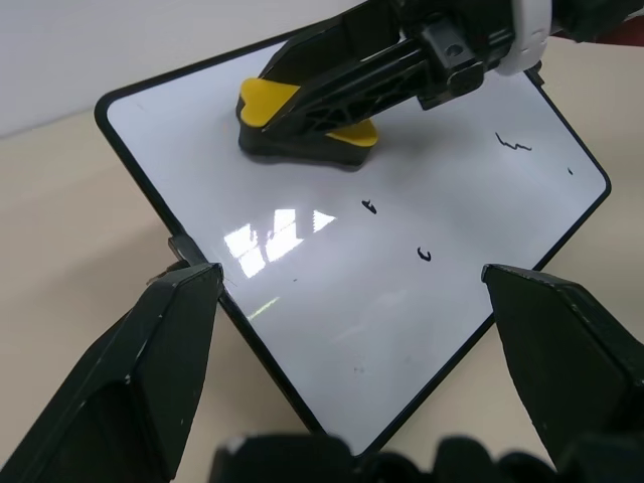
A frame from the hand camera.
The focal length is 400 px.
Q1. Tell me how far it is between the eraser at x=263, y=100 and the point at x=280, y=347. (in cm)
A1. 10.9 cm

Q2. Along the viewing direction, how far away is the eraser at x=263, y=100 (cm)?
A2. 17.7 cm

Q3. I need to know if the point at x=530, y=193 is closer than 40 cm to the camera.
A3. yes

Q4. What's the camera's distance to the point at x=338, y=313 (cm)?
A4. 17.6 cm

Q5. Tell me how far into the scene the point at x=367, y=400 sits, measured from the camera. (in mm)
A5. 167 mm

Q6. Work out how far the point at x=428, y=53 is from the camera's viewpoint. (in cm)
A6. 16.2 cm

